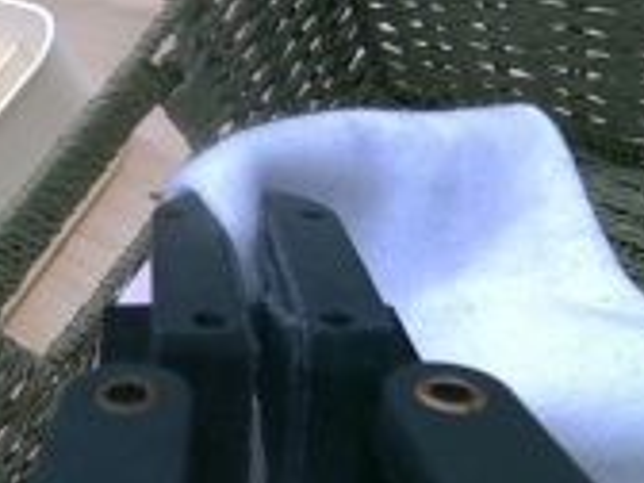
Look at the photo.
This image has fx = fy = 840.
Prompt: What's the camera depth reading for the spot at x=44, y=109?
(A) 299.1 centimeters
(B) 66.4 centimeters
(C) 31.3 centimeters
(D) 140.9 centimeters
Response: C

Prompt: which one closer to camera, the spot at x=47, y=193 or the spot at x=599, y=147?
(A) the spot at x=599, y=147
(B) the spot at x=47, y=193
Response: B

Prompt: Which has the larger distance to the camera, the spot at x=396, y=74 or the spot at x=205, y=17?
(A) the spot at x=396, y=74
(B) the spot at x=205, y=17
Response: A

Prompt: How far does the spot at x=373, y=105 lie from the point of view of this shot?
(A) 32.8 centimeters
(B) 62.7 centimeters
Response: A

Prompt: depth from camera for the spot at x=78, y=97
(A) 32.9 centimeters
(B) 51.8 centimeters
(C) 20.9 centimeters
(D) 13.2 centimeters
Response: A

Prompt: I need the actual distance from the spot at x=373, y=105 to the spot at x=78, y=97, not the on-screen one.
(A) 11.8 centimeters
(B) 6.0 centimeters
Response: A

